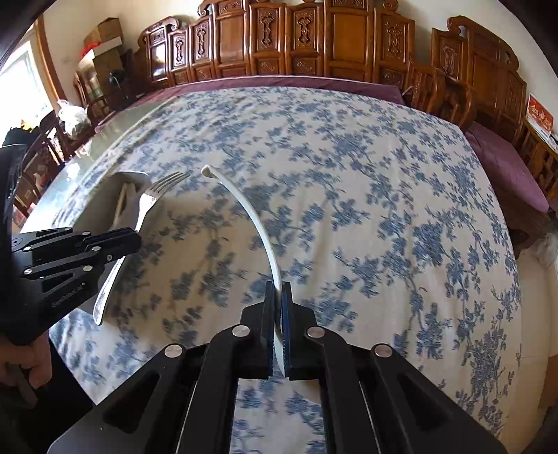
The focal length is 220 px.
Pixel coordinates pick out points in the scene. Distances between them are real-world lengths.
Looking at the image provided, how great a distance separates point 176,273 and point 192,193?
12.8 centimetres

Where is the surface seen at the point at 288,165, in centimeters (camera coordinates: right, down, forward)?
(1.5, -9.3, 31.5)

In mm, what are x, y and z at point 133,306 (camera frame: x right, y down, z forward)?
(-173, 92, 201)

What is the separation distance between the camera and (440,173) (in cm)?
29.2

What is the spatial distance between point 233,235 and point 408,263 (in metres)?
0.204

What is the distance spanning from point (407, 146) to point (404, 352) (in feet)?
1.150

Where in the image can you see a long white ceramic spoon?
(251,217)

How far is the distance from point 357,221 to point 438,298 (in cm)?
13.3

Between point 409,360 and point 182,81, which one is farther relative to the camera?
point 182,81

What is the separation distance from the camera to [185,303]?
0.202 metres

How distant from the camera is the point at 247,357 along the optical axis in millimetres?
68

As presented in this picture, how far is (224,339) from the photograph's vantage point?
70 millimetres

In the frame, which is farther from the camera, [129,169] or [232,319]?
[129,169]

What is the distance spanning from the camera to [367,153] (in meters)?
0.323

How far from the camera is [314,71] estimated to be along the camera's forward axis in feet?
3.174

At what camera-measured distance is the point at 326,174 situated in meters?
0.298

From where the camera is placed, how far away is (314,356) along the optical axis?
0.221 feet
